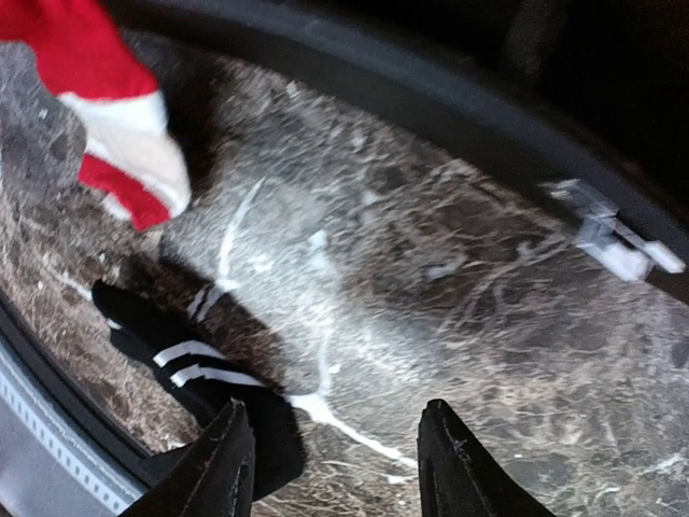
[request] Facing the lens head-on, would the red sock @ x=75, y=54 be off to your right or left?
[reply] right
[request] With y growing downward, would a filter keeping objects whose y is smaller than the y of the black sock @ x=183, y=361 keep the case latch @ x=614, y=232?
[reply] yes
[request] If the picture were rotated 90 degrees to the right, would the red sock @ x=75, y=54 sit above or below the black sock @ x=183, y=361?
[reply] above
[request] Reading the image line by line, starting at the top like a page of text, which of the black sock @ x=183, y=361 or the case latch @ x=614, y=232 comes later?
[reply] the black sock
[request] A puck slides from the black sock @ x=183, y=361 horizontally toward the left border of the image. Will it go over the image's central vertical line?
[reply] no
[request] A robot reported the red sock @ x=75, y=54 as the more distant object compared with the black sock @ x=183, y=361. Was that report accurate?
[reply] no
